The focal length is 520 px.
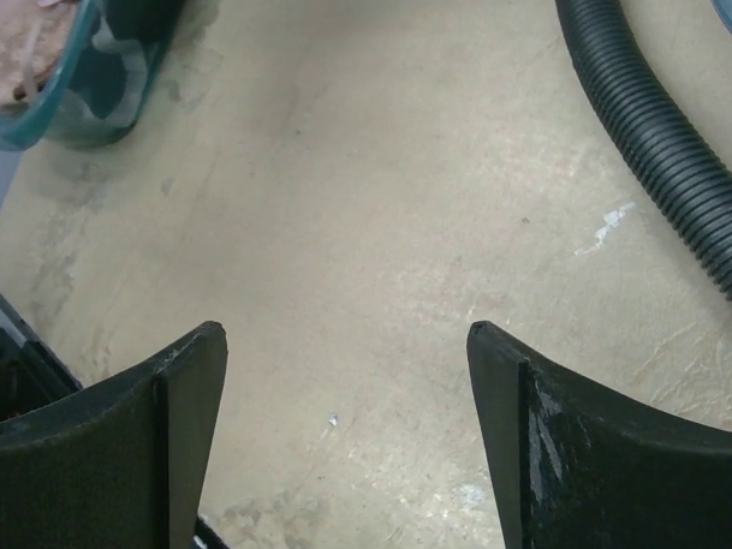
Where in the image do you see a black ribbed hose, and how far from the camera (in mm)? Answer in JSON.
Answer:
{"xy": [689, 173], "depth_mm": 183}

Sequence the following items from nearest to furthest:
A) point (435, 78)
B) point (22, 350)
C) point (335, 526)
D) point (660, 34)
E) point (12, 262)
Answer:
point (660, 34), point (335, 526), point (435, 78), point (22, 350), point (12, 262)

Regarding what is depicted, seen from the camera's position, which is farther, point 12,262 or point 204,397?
point 12,262

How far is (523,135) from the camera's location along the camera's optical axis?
25.0 cm

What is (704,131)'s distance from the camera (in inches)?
8.12

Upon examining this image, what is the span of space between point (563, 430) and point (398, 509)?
17.7 centimetres

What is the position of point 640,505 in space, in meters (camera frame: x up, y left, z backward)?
(-0.028, -0.033, -0.063)

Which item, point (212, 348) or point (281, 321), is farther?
point (281, 321)

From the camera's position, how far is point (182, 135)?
0.424m

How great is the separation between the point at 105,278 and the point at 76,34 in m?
0.193

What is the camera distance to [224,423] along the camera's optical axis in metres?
0.318

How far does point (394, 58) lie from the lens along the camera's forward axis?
0.309 metres

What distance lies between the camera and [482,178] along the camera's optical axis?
0.843 feet

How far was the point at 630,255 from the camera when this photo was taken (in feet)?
0.691

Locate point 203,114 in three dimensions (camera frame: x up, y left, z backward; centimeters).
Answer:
(12.7, 13.0, -41.2)

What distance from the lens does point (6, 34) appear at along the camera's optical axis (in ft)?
1.541

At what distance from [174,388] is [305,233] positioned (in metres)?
0.217

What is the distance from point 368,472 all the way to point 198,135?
0.291 metres
